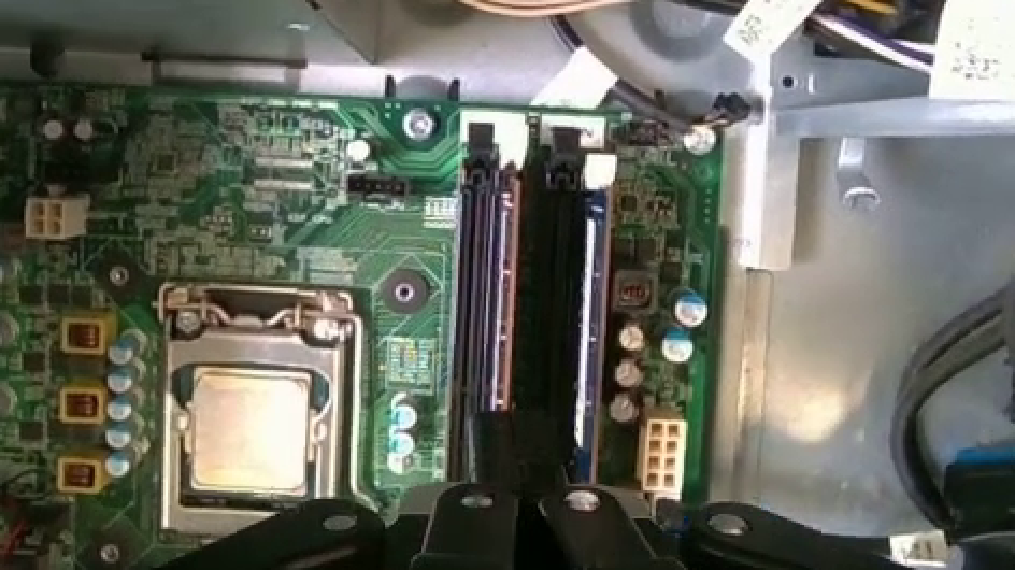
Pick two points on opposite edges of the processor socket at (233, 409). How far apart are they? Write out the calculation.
Real size ≈ 4.9 cm
Opposite edges: (164, 409), (353, 409)
Apparent size = 353 − 164 = 189 px
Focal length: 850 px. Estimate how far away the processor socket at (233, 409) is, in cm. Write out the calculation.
Distance = focal length × real size / apparent size = 850 × 4.9 / 189 = 22.0 cm
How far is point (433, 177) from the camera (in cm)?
22.0
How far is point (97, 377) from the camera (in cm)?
22.2
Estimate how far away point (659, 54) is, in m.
0.228
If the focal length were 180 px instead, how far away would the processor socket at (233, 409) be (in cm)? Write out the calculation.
Distance = focal length × real size / apparent size = 180 × 4.9 / 189 = 4.7 cm
